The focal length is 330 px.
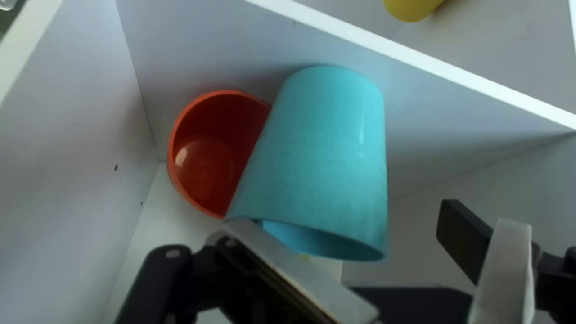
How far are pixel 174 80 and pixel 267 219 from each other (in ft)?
0.413

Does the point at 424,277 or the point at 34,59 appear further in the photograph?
the point at 424,277

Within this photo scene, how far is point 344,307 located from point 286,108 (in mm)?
106

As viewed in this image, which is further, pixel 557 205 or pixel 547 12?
pixel 547 12

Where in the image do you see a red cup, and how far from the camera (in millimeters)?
(205, 150), 254 millimeters

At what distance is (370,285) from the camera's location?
0.326 meters

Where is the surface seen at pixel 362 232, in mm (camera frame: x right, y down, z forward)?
(29, 27, 130)

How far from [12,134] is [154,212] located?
0.261 m

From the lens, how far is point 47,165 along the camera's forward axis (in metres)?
0.137

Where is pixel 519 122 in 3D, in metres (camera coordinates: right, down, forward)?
(0.125, -0.023, 0.179)

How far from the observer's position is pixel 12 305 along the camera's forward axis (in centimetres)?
13.9

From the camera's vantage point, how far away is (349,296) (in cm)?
7.9

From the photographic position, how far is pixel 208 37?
165mm

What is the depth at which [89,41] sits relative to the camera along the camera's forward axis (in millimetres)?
142

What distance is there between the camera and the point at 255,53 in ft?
0.557

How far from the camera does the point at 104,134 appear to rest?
189 mm

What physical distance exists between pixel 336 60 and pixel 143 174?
23.0 cm

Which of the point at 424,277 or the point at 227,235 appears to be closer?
the point at 227,235

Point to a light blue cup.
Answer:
(322, 157)
